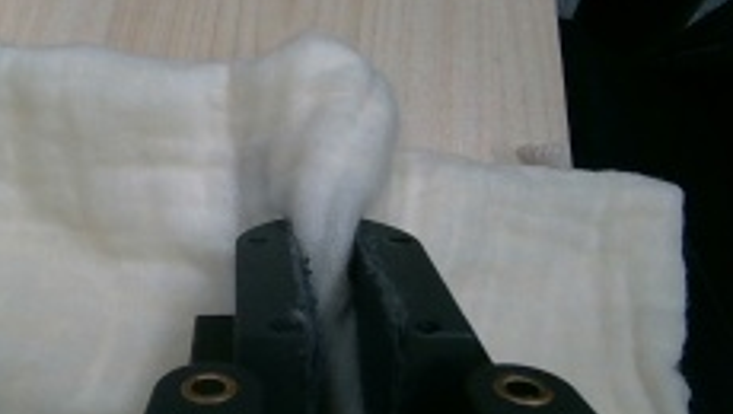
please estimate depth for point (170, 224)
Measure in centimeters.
About 10.5cm.
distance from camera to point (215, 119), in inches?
About 4.7in.
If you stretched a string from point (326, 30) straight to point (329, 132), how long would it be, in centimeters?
About 5.2cm.
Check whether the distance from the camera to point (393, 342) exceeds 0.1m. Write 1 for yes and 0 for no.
0
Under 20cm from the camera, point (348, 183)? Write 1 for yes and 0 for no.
1
